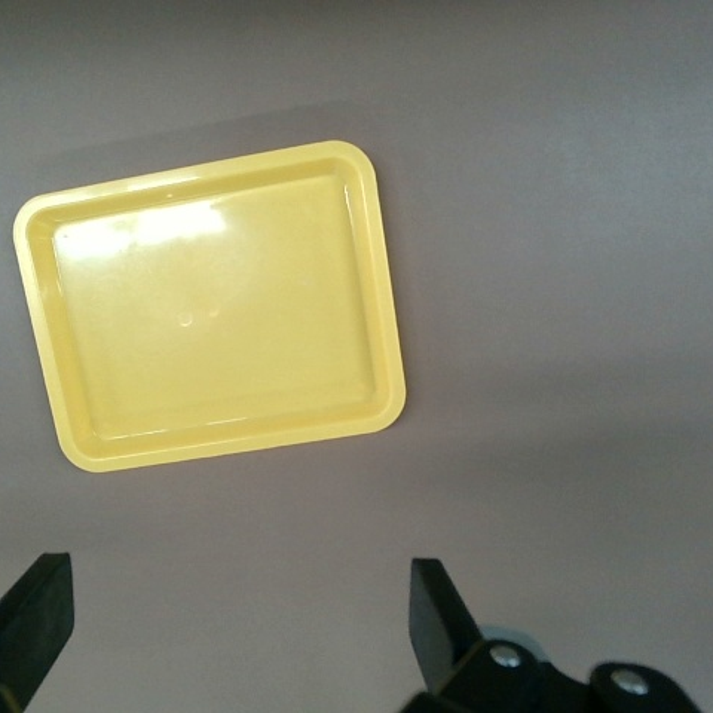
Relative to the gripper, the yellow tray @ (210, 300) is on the left.
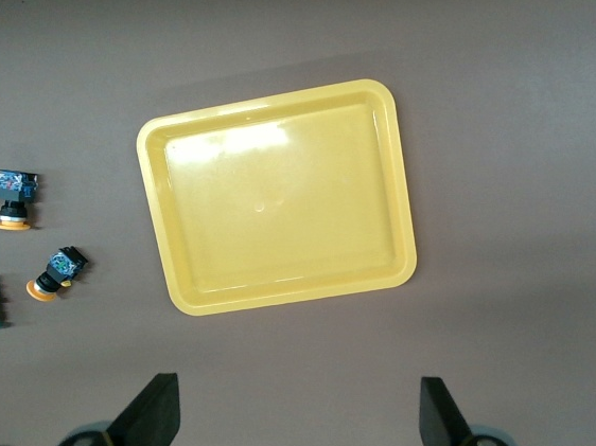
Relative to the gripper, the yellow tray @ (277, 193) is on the left.
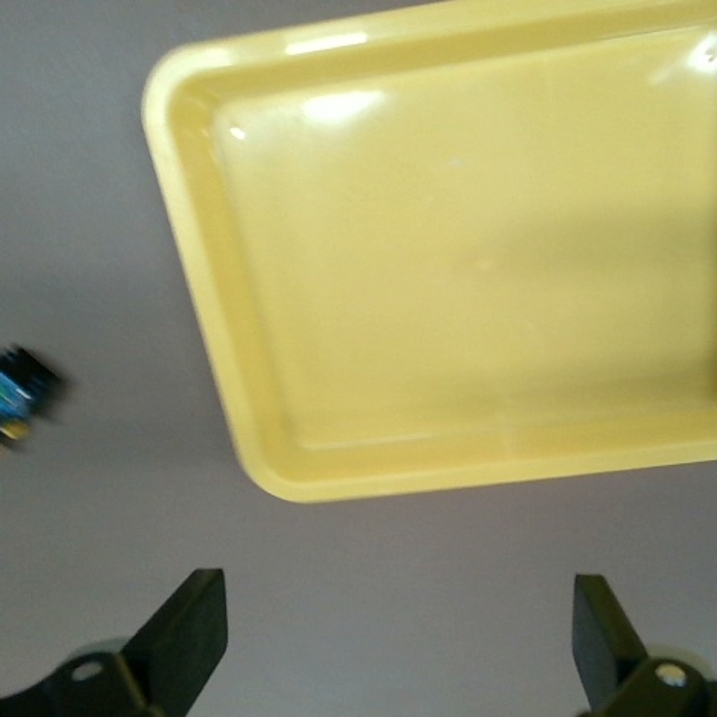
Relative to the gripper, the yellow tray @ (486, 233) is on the right.
